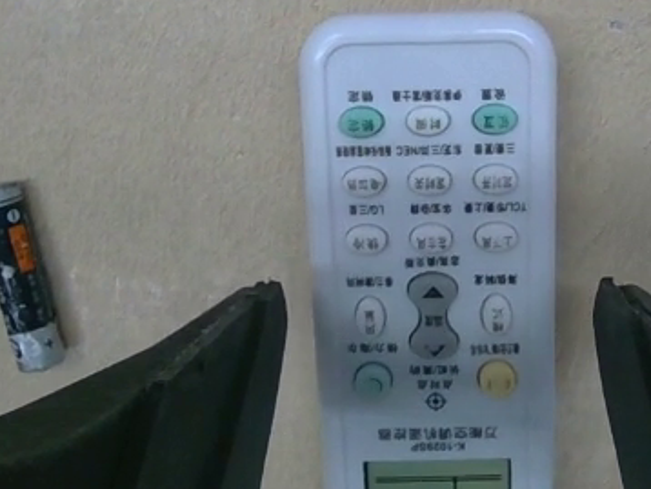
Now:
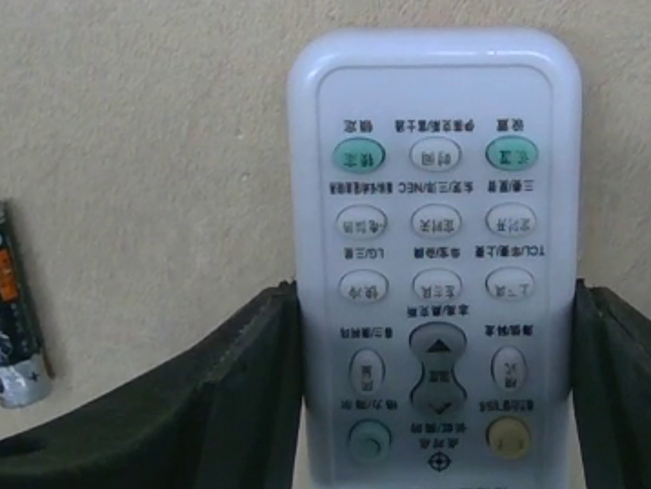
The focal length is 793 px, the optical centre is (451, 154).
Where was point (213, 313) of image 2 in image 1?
[213, 283]
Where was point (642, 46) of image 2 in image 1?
[601, 27]
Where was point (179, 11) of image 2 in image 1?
[178, 5]
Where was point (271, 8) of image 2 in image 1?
out of view
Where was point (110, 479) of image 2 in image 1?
on the gripper
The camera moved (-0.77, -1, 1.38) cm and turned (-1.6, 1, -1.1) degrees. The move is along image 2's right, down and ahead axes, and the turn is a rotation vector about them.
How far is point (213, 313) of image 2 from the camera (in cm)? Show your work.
In image 1: (213, 283)
Lens distortion: small
Without the rotation = (213, 283) rotated by (1.6, -1, 1.1) degrees = (197, 256)
Disparity in y = 256 - 313 = -57 px
Pixels from centre = 256 - 154 = 102 px
Depth = (focal length * move down - pixels from centre * move ahead) / disparity = (793 * (-1) - 102 * 1.38) / (-57) = (-793 - 140.76) / (-57) = -933.76 / (-57) = 16.4 cm
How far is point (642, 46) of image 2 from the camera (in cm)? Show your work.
In image 1: (601, 27)
Lens distortion: small
Without the rotation = (601, 27) rotated by (1.6, -1, 1.1) degrees = (590, 7)
Disparity in x = 590 - 642 = -52 px
Pixels from centre = 590 - 451 = 139 px
Depth = (focal length * move right - pixels from centre * move ahead) / disparity = (793 * (-0.77) - 139 * 1.38) / (-52) = (-610.61 - 191.82) / (-52) = -802.43 / (-52) = 15.4 cm
